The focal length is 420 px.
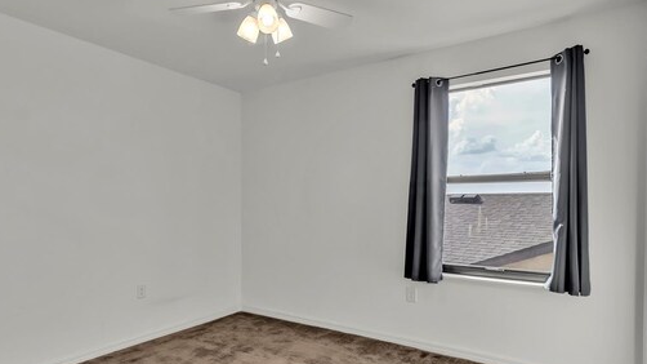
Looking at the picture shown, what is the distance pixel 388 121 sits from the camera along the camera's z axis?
373cm

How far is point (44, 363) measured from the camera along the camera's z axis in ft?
9.21

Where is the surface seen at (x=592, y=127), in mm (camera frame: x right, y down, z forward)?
(1739, -352, 2886)

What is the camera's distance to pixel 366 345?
139 inches

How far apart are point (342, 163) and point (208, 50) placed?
153 cm

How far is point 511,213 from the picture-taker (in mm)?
3235

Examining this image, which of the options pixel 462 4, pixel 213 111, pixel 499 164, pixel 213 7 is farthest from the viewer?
pixel 213 111

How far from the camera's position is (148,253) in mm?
3613

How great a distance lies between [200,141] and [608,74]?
3335mm

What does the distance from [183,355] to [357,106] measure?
2.58 meters

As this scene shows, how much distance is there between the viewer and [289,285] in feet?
14.0

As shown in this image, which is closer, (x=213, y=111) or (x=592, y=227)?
(x=592, y=227)

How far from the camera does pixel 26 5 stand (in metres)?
2.59

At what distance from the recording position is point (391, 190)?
3.69 metres

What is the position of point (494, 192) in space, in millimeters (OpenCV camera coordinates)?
(1293, 88, 3311)

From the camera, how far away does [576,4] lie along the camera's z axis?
277 centimetres

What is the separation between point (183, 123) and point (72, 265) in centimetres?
162

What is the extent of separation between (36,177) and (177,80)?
157 centimetres

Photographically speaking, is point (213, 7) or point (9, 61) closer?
point (213, 7)

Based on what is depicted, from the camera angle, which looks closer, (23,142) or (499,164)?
(23,142)

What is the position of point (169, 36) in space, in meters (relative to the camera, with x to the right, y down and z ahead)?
(-1.16, -1.08, 3.12)

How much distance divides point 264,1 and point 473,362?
2871 mm

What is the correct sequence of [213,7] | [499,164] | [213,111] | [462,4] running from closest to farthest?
[213,7] → [462,4] → [499,164] → [213,111]
